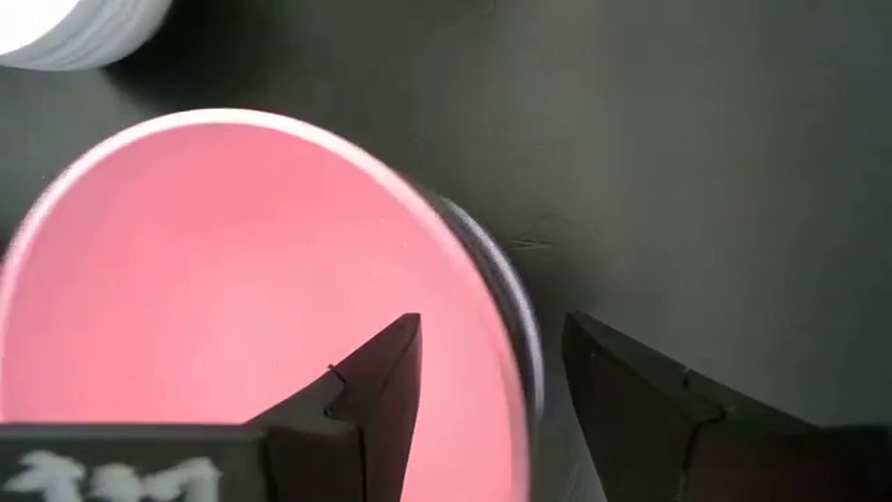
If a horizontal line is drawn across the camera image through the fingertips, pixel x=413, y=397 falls below it.
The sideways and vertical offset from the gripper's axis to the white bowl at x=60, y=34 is 20.0 cm to the left and 7.8 cm up.
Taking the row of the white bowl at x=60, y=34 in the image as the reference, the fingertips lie below it.
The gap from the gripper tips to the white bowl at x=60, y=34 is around 25.9 cm.
